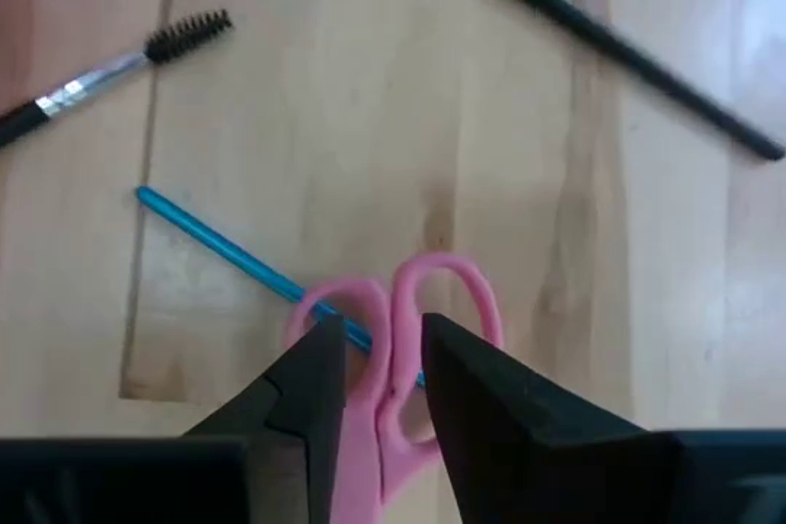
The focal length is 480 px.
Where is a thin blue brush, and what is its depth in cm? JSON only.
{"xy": [153, 201], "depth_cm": 12.7}
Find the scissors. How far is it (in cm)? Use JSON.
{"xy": [380, 459], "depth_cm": 12.4}
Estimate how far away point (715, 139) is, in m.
0.15
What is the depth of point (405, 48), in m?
0.14
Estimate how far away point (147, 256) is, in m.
0.13
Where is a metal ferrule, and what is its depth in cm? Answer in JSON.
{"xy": [95, 80], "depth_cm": 12.8}
